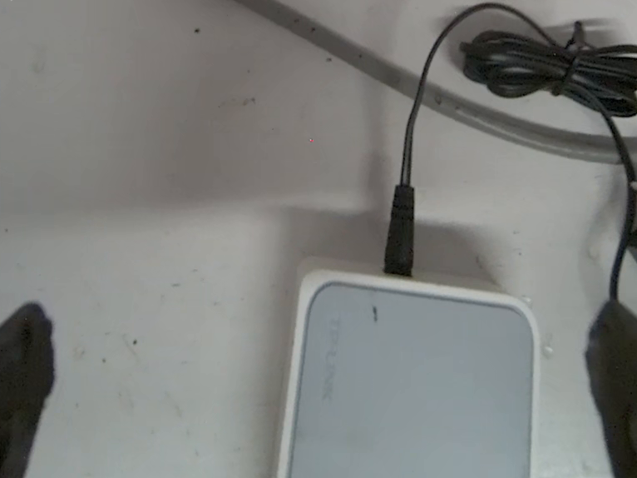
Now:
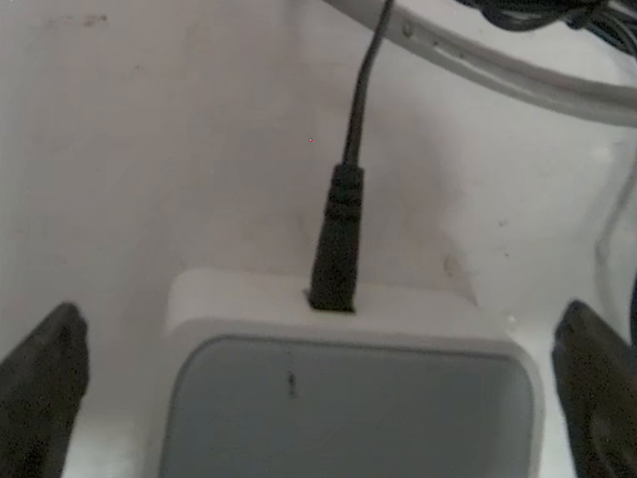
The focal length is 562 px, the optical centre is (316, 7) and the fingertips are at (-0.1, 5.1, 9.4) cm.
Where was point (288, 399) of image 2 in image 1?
[373, 322]
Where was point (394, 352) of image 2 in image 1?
[438, 299]
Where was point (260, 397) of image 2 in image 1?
[357, 320]
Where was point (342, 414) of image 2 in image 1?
[407, 335]
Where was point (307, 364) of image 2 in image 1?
[384, 301]
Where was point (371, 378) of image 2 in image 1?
[423, 314]
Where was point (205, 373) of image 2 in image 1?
[323, 304]
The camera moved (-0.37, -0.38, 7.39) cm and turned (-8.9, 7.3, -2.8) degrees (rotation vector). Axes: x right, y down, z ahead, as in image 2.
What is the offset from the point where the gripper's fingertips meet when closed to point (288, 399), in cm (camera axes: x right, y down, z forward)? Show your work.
Same point in image 1: (373, 322)
Lens distortion: small
Without the rotation = (373, 322) rotated by (8.9, -7.3, 2.8) degrees = (287, 215)
Shift in y = 215 - 399 = -184 px
Pixels from centre = 215 - 7 = 208 px
Depth = (focal length × move down - pixels from centre × move ahead) / shift = (562 × (-0.38) - 208 × 7.39) / (-184) = (-213.56 - 1537.12) / (-184) = -1750.68 / (-184) = 9.5 cm
Right of the camera ≈ -0.5 cm
Down from the camera ≈ 6.2 cm
From the fingertips = (right, down, depth) - fingertips = (-0.5, 6.2, 9.5) - (-0.1, 5.1, 9.4) = (-0.4, 1.1, 0.1) cm
Would closing now pinch that exact spot? maybe
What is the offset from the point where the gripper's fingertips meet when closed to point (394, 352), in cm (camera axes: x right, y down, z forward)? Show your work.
Same point in image 1: (438, 299)
Lens distortion: small
Without the rotation = (438, 299) rotated by (8.9, -7.3, 2.8) degrees = (348, 195)
Shift in y = 195 - 352 = -157 px
Pixels from centre = 195 - 7 = 188 px
Depth = (focal length × move down - pixels from centre × move ahead) / shift = (562 × (-0.38) - 188 × 7.39) / (-157) = (-213.56 - 1389.32) / (-157) = -1602.88 / (-157) = 10.2 cm
Right of the camera ≈ 1.4 cm
Down from the camera ≈ 5.9 cm
From the fingertips = (right, down, depth) - fingertips = (1.4, 5.9, 10.2) - (-0.1, 5.1, 9.4) = (1.5, 0.8, 0.8) cm
Would closing now pinch that exact spot? maybe
